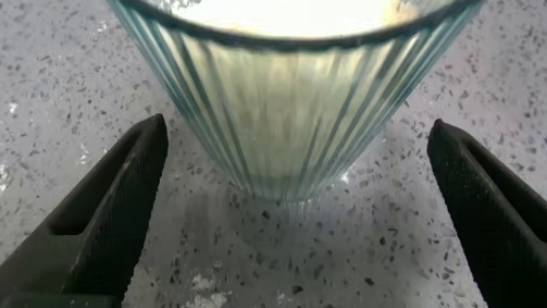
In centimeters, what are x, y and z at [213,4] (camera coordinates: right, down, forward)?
(-2.0, -5.1, 11.8)

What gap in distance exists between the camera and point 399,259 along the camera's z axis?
0.460 feet

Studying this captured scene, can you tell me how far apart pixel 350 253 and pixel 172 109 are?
0.338 ft

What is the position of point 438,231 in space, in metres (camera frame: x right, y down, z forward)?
(0.067, 0.031, 0.145)

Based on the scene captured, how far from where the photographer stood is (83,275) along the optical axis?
68 mm

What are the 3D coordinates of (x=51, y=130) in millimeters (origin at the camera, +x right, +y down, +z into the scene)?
(-105, -11, 163)

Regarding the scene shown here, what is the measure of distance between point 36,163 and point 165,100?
0.211 ft

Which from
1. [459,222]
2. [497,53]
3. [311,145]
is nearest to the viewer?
[311,145]

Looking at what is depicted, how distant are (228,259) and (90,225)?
0.073 meters

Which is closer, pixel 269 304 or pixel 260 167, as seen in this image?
pixel 260 167

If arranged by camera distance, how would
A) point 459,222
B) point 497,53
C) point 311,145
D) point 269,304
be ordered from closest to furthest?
point 311,145 → point 459,222 → point 269,304 → point 497,53

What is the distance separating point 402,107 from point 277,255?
0.294 feet

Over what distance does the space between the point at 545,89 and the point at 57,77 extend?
9.52 inches

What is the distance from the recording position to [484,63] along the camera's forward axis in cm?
17.6

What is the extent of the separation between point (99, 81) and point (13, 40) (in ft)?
0.195

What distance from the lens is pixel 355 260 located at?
14.0 cm

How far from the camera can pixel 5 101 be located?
0.169 metres

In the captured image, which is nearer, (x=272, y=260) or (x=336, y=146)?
(x=336, y=146)

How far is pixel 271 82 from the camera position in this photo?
2.15 inches

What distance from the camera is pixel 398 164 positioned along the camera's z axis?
15.6 cm

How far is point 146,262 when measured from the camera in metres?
0.140

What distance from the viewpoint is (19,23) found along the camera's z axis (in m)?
0.189

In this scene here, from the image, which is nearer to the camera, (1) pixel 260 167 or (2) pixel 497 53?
(1) pixel 260 167
